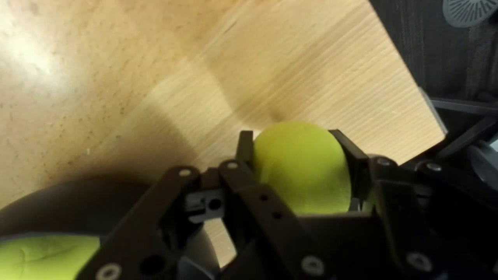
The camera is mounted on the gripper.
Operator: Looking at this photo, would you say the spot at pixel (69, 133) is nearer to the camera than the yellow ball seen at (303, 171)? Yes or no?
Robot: no
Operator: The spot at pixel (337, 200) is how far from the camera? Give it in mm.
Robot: 133 millimeters
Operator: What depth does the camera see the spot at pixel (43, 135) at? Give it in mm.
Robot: 186 millimeters
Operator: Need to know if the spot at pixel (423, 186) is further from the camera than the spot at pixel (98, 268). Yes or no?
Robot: yes
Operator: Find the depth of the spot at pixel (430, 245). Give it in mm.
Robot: 72 millimeters
